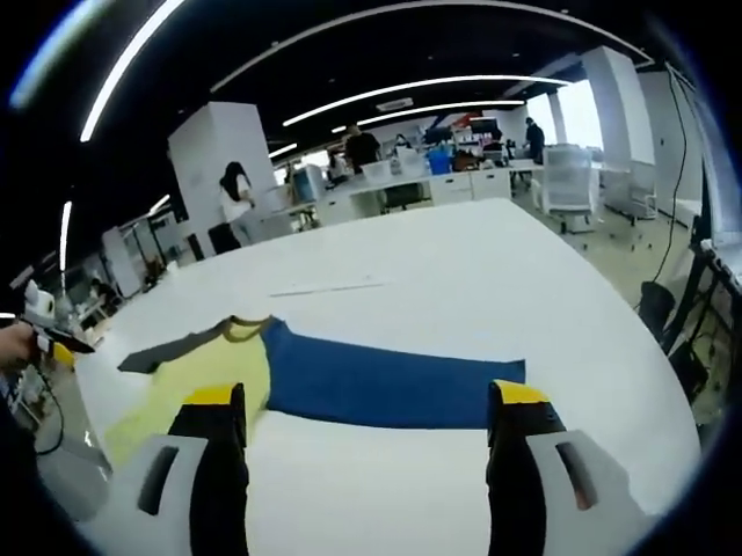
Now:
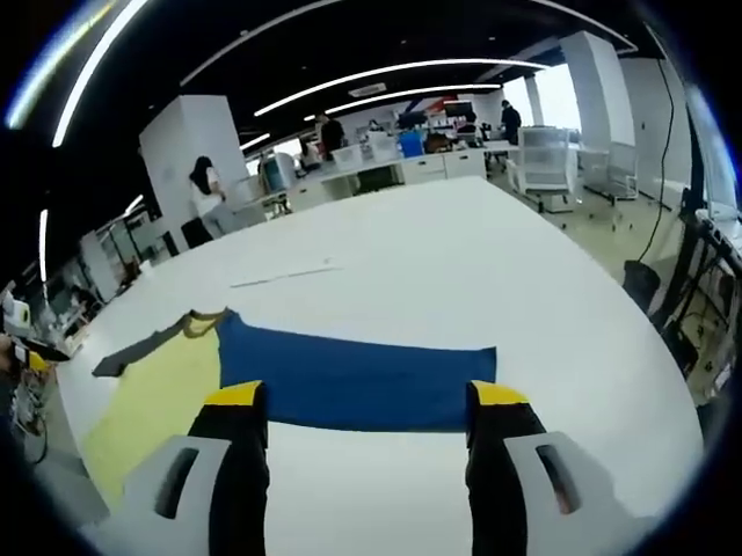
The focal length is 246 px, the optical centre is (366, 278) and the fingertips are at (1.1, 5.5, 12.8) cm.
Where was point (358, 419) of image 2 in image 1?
[399, 419]
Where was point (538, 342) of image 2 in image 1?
[559, 356]
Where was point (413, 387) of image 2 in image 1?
[450, 392]
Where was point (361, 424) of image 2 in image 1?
[401, 423]
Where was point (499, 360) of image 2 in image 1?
[528, 372]
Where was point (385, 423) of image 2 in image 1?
[424, 422]
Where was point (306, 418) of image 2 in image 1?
[350, 418]
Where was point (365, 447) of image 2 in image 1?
[405, 442]
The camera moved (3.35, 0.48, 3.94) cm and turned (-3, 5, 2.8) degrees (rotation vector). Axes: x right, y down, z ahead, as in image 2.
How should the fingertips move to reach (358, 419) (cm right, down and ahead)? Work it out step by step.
Match in image 1: (399, 419)
Lens distortion: too large to triangulate
Depth ≈ 19.2 cm
Right of the camera ≈ -0.6 cm
Down from the camera ≈ 12.5 cm
Offset = (right, down, depth) − fingertips = (-0.6, 12.5, 19.2) − (1.1, 5.5, 12.8) = (-1.7, 7.0, 6.4) cm
Between the fingers? no
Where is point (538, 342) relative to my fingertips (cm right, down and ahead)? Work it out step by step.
Match in image 1: (559, 356)
Lens distortion: too large to triangulate
Depth ≈ 20.2 cm
Right of the camera ≈ 17.8 cm
Down from the camera ≈ 6.6 cm
Offset = (right, down, depth) − fingertips = (17.8, 6.6, 20.2) − (1.1, 5.5, 12.8) = (16.7, 1.1, 7.4) cm
Between the fingers? no
